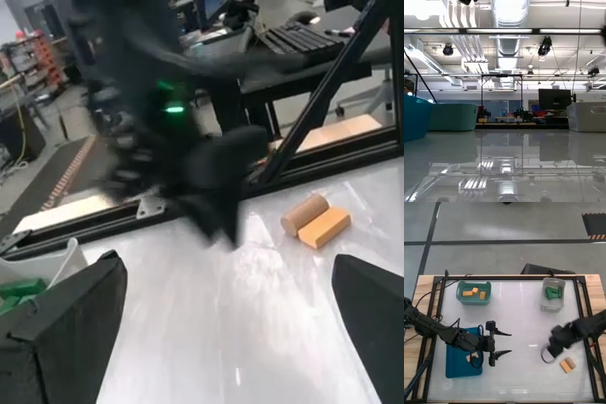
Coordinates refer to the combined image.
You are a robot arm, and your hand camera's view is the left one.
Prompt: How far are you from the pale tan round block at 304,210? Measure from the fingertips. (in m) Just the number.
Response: 0.377

